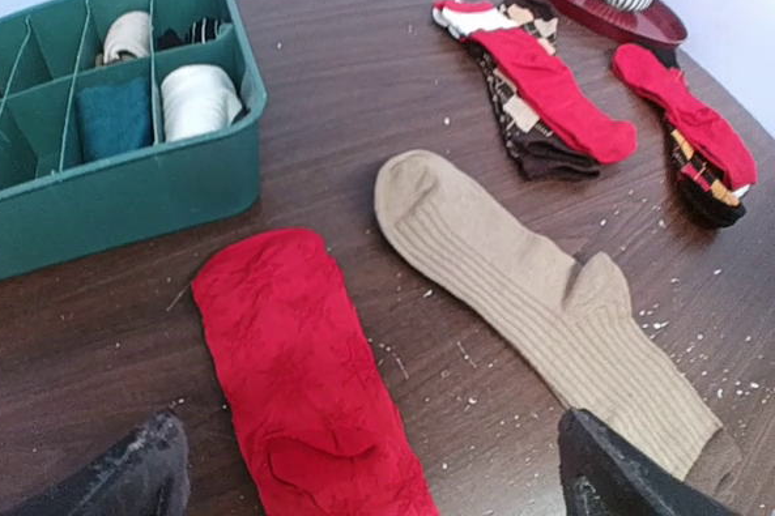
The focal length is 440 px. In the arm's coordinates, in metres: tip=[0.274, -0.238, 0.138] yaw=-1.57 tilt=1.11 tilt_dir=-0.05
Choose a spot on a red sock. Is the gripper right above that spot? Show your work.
Red sock: pixel (326, 450)
Where the gripper would land: (347, 476)
Gap right in the picture ≈ -0.010 m
Gap up in the picture ≈ 0.013 m
Picture right, in the arm's axes = (cos(yaw), sin(yaw)) = (cos(-1.57), sin(-1.57)) = (0.001, -1.000)
Picture up, in the arm's axes = (-sin(yaw), cos(yaw)) = (1.000, 0.001)
Move = gap right × picture right + gap up × picture up = -0.010 × (0.001, -1.000) + 0.013 × (1.000, 0.001) = (0.013, 0.010) m
Goal = tip + move = (0.274, -0.238) + (0.013, 0.010) = (0.287, -0.228) m
Length of the move = √(0.013² + 0.010²) = 0.016 m
Lined up (within 0.02 m)? 0.016 < 0.02, so yes
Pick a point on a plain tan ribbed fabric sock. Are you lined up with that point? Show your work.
Plain tan ribbed fabric sock: pixel (561, 310)
Where the gripper would land: (347, 476)
Gap right in the picture ≈ 0.131 m
Gap up in the picture ≈ 0.096 m
Picture right, in the arm's axes = (cos(yaw), sin(yaw)) = (cos(-1.57), sin(-1.57)) = (0.001, -1.000)
Picture up, in the arm's axes = (-sin(yaw), cos(yaw)) = (1.000, 0.001)
Move = gap right × picture right + gap up × picture up = 0.131 × (0.001, -1.000) + 0.096 × (1.000, 0.001) = (0.096, -0.131) m
Goal = tip + move = (0.274, -0.238) + (0.096, -0.131) = (0.370, -0.369) m
Length of the move = √(0.096² + (-0.131)²) = 0.162 m
Lined up (within 0.02 m)? 0.162 ≥ 0.02, so no
